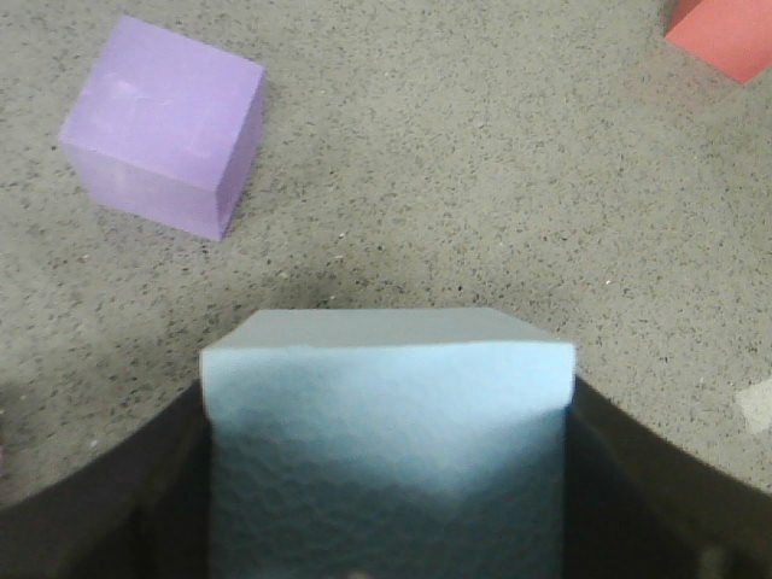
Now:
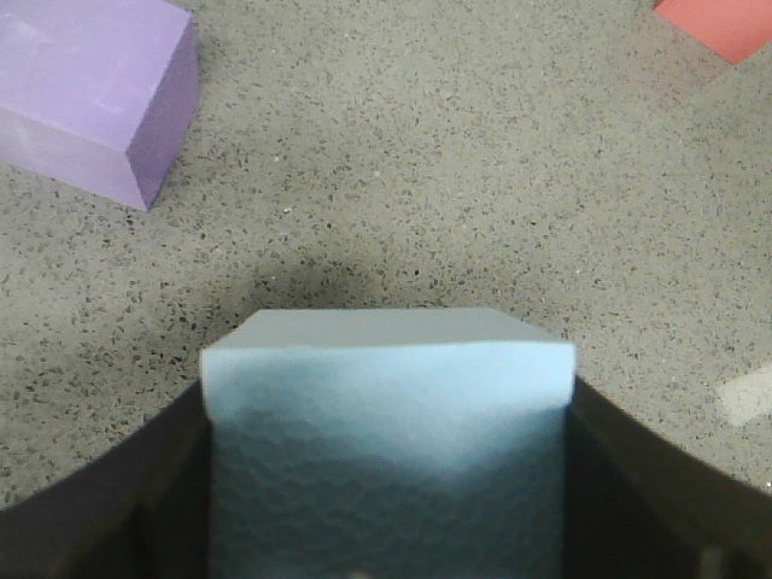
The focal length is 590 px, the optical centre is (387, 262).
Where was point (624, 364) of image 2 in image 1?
[655, 368]
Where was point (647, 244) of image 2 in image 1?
[670, 254]
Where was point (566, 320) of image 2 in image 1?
[599, 328]
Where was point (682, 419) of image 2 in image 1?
[711, 417]
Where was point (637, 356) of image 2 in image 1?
[667, 359]
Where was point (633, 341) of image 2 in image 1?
[663, 346]
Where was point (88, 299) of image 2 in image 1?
[172, 322]
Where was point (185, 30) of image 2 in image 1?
[259, 82]
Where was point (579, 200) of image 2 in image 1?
[605, 216]
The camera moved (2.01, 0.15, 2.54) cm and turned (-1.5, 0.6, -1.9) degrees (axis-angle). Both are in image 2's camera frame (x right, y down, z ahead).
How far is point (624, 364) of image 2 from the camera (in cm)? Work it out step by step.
Same point in image 1: (655, 368)
Lens distortion: small
Corrected for the turn = (655, 368) rotated by (1.5, -0.6, 1.9) degrees = (643, 360)
Parallax in x = 643 - 624 = 19 px
Pixels from centre = 643 - 387 = 256 px
Depth = (focal length · move right - pixels from centre · move ahead) / parallax = (590 · 2.01 - 256 · 2.54) / 19 = (1185.9 - 650.24) / 19 = 535.66 / 19 = 28.2 cm
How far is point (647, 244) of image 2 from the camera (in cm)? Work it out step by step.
Same point in image 1: (670, 254)
Lens distortion: small
Corrected for the turn = (670, 254) rotated by (1.5, -0.6, 1.9) degrees = (663, 248)
Parallax in x = 663 - 647 = 16 px
Pixels from centre = 663 - 387 = 276 px
Depth = (focal length · move right - pixels from centre · move ahead) / parallax = (590 · 2.01 - 276 · 2.54) / 16 = (1185.9 - 701.04) / 16 = 484.86 / 16 = 30.3 cm
